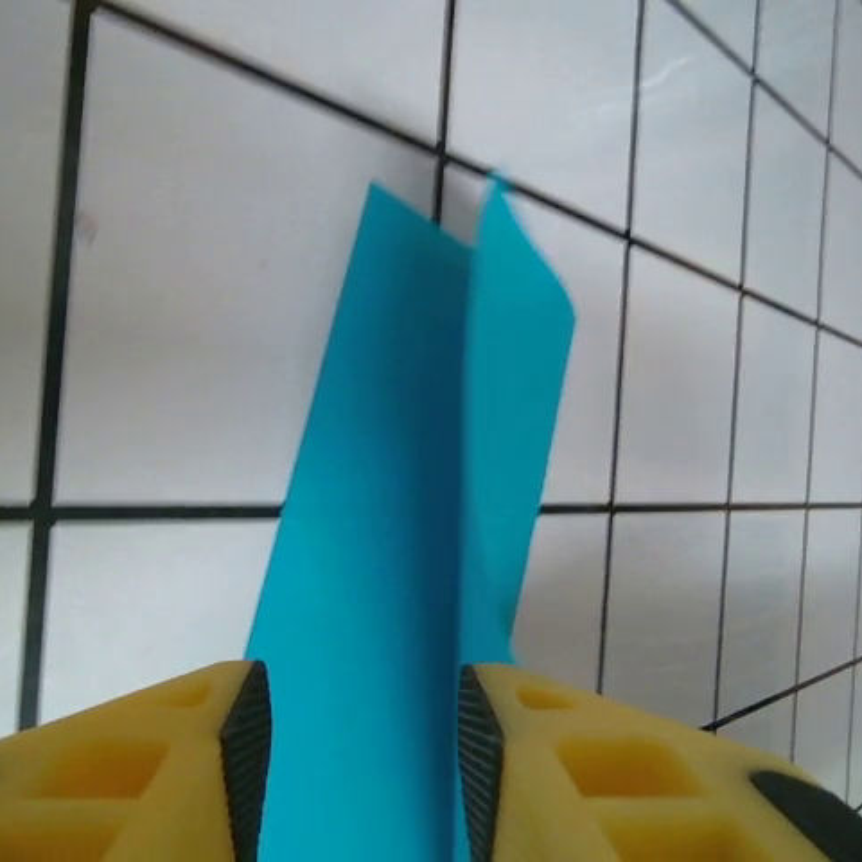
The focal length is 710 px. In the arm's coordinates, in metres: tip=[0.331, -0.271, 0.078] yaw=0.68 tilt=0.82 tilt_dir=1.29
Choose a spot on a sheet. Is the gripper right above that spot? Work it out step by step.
Sheet: pixel (412, 483)
Where the gripper would land: (137, 593)
Gap right in the image ≈ 0.078 m
Gap up in the image ≈ 0.018 m
Image right, in the arm's axes = (cos(yaw), sin(yaw)) = (cos(0.68), sin(0.68)) = (0.778, 0.629)
Image up, in the arm's axes = (-sin(yaw), cos(yaw)) = (-0.629, 0.778)
Move = gap right × image right + gap up × image up = 0.078 × (0.778, 0.629) + 0.018 × (-0.629, 0.778) = (0.049, 0.063) m
Goal = tip + move = (0.331, -0.271) + (0.049, 0.063) = (0.380, -0.208) m
Length of the move = √(0.049² + 0.063²) = 0.080 m
Lined up (within 0.02 m)? 0.080 ≥ 0.02, so no
